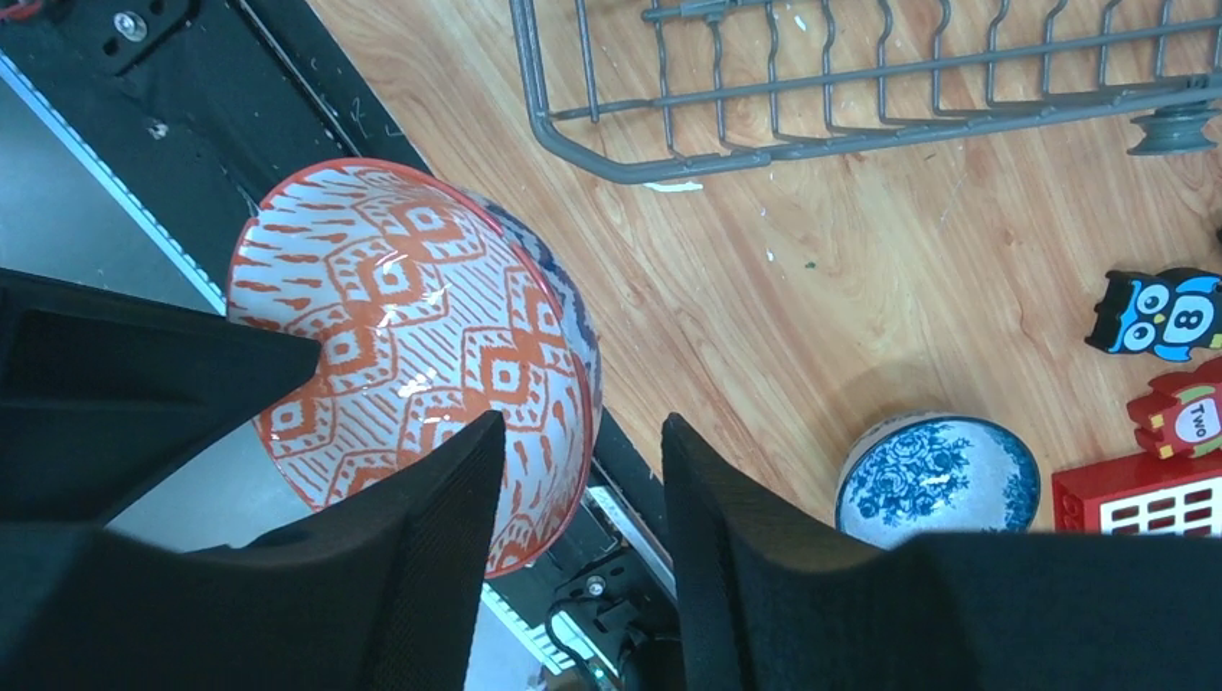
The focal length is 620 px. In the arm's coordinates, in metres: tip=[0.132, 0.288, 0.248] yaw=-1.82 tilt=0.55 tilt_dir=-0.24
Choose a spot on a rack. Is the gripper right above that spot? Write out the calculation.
Rack: at (1134, 49)
Going straight down, the gripper lands at: (583, 398)
Gap right in the picture ~ 0.286 m
Gap up in the picture ~ 0.112 m
Picture right, in the arm's axes = (cos(yaw), sin(yaw)) = (cos(-1.82), sin(-1.82)) = (-0.247, -0.969)
Picture up, in the arm's axes = (-sin(yaw), cos(yaw)) = (0.969, -0.247)
Move = gap right * picture right + gap up * picture up = 0.286 * (-0.247, -0.969) + 0.112 * (0.969, -0.247) = (0.038, -0.305) m
Target = tip + move = (0.132, 0.288) + (0.038, -0.305) = (0.170, -0.017) m
Length of the move = sqrt(0.038**2 + (-0.305)**2) = 0.307 m
Lined up (within 0.02 m)? 0.307 >= 0.02, so no
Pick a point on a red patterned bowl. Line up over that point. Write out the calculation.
Red patterned bowl: at (379, 269)
Going straight down, the gripper lands at: (583, 398)
Gap right in the picture ~ -0.063 m
Gap up in the picture ~ 0.027 m
Picture right, in the arm's axes = (cos(yaw), sin(yaw)) = (cos(-1.82), sin(-1.82)) = (-0.247, -0.969)
Picture up, in the arm's axes = (-sin(yaw), cos(yaw)) = (0.969, -0.247)
Move = gap right * picture right + gap up * picture up = -0.063 * (-0.247, -0.969) + 0.027 * (0.969, -0.247) = (0.042, 0.054) m
Target = tip + move = (0.132, 0.288) + (0.042, 0.054) = (0.174, 0.342) m
Length of the move = sqrt(0.042**2 + 0.054**2) = 0.068 m
Lined up already (within 0.02 m)? 0.068 >= 0.02, so no
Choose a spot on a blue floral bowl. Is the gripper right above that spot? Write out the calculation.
Blue floral bowl: at (940, 474)
Going straight down, the gripper lands at: (583, 398)
Gap right in the picture ~ 0.224 m
Gap up in the picture ~ -0.143 m
Picture right, in the arm's axes = (cos(yaw), sin(yaw)) = (cos(-1.82), sin(-1.82)) = (-0.247, -0.969)
Picture up, in the arm's axes = (-sin(yaw), cos(yaw)) = (0.969, -0.247)
Move = gap right * picture right + gap up * picture up = 0.224 * (-0.247, -0.969) + (-0.143) * (0.969, -0.247) = (-0.194, -0.182) m
Target = tip + move = (0.132, 0.288) + (-0.194, -0.182) = (-0.062, 0.106) m
Length of the move = sqrt((-0.194)**2 + (-0.182)**2) = 0.266 m
Lined up (within 0.02 m)? 0.266 >= 0.02, so no
